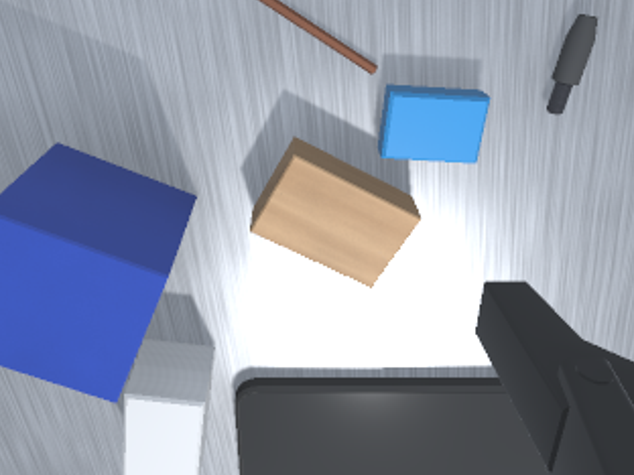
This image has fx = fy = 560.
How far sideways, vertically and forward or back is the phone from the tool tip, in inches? right 2.3 in, then down 5.6 in, then forward 3.8 in
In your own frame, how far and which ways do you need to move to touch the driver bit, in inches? right 0.9 in, then up 1.5 in, then forward 3.9 in
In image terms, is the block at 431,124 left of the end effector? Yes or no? no
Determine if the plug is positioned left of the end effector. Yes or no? no
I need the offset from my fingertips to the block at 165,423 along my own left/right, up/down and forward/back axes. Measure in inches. left 1.2 in, then down 4.2 in, then forward 2.9 in
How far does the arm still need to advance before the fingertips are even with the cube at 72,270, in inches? 2.0 in
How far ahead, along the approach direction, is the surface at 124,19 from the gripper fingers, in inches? 4.1 in
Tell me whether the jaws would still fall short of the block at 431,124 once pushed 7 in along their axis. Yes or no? no
